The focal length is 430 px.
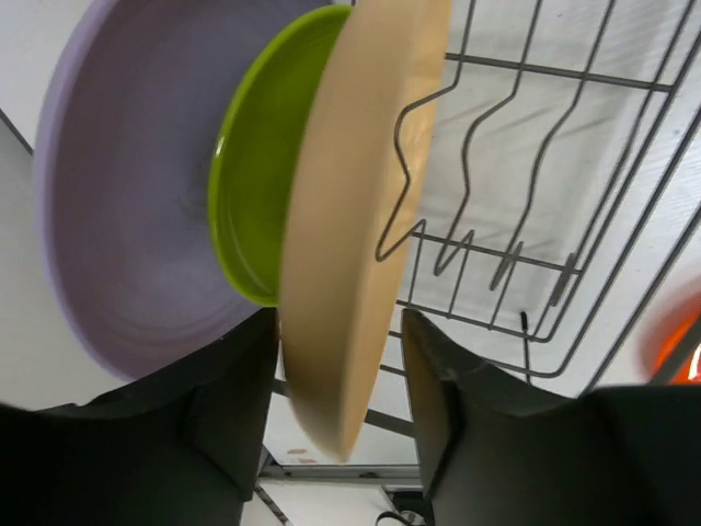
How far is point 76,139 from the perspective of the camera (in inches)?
4.75

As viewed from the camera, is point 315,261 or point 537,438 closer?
point 537,438

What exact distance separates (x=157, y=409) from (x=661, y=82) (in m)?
0.271

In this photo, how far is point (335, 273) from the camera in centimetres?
11.0

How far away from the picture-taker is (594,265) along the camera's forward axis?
0.283 metres

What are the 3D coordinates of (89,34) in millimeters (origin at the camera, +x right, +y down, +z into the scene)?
(-70, -62, 112)

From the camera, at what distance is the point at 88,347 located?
0.463 feet

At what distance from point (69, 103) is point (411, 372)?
0.117 metres

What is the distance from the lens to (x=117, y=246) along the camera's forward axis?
15.3 cm

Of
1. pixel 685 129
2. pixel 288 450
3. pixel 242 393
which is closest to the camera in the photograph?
pixel 242 393

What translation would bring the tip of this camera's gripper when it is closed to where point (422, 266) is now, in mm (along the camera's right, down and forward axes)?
(58, -18, 176)

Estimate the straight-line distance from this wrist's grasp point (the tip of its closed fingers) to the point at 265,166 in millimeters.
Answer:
86

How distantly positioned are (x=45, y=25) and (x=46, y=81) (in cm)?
4.5

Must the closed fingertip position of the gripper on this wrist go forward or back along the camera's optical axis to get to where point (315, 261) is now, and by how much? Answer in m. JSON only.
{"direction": "back", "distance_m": 0.038}

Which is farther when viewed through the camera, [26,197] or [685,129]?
[26,197]

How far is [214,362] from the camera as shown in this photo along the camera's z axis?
95 mm

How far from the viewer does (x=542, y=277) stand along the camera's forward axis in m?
0.299

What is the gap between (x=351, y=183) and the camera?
0.106 m

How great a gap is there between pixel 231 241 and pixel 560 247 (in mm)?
214

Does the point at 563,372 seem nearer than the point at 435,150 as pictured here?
No

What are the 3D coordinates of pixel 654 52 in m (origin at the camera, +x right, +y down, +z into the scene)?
(0.152, -0.109, 0.214)

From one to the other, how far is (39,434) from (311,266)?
7.5 centimetres

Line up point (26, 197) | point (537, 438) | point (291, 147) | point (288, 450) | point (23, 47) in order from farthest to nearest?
1. point (288, 450)
2. point (26, 197)
3. point (23, 47)
4. point (291, 147)
5. point (537, 438)

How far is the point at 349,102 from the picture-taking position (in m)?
0.107

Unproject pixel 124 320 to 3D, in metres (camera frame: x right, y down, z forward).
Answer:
(-0.087, 0.019, 0.161)

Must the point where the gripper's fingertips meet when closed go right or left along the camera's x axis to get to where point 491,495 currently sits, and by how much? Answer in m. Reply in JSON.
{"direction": "right", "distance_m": 0.025}

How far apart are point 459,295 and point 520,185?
0.317ft
